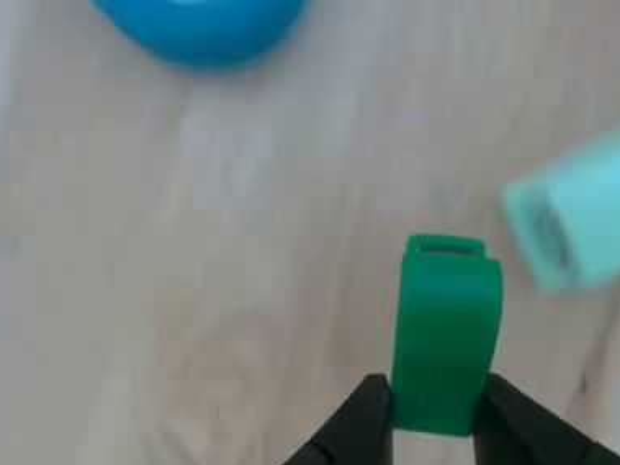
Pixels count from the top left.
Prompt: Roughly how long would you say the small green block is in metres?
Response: 0.039 m

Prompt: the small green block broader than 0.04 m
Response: no

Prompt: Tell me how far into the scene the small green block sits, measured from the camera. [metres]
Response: 0.092 m

